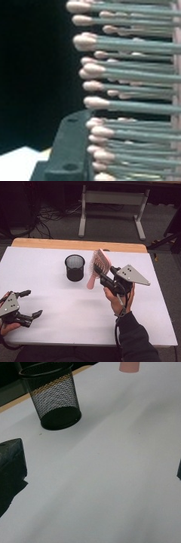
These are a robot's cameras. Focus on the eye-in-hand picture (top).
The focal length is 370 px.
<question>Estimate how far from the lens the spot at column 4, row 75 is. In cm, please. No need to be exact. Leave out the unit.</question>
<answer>144</answer>
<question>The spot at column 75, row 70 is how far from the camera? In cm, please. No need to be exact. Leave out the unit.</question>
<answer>150</answer>
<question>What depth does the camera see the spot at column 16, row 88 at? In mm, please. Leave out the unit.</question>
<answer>1486</answer>
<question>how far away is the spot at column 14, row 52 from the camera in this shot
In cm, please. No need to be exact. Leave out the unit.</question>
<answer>145</answer>
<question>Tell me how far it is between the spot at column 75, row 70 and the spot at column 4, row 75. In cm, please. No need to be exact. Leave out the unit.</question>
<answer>28</answer>
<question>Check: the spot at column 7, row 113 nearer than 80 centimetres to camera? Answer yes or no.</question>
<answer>No.</answer>
